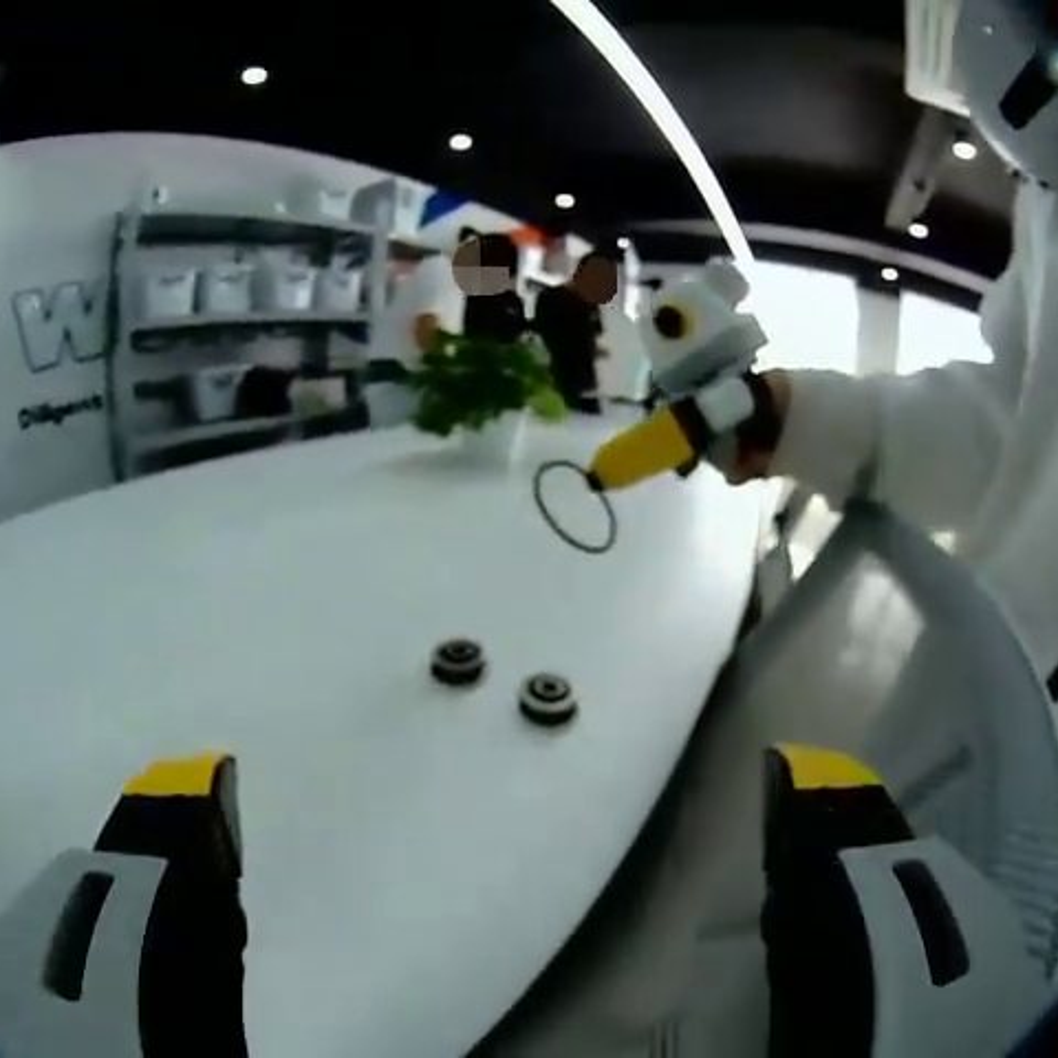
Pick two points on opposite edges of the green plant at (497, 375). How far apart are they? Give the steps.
Real span: about 27.9 cm
Opposite edges: (416, 387), (547, 369)
Apparent span = sqrt((547 - 416)^2 + (387 - 369)^2) = 132 px
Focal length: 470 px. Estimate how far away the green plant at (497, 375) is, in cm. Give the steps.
Distance from the camera = focal length * real span / apparent span = 470 * 27.9 / 132 = 99.3 cm
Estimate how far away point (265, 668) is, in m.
0.343
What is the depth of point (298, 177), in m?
2.115
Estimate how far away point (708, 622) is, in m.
0.439
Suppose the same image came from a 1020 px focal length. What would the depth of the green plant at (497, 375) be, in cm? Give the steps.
Distance from the camera = focal length * real span / apparent span = 1020 * 27.9 / 132 = 215.6 cm
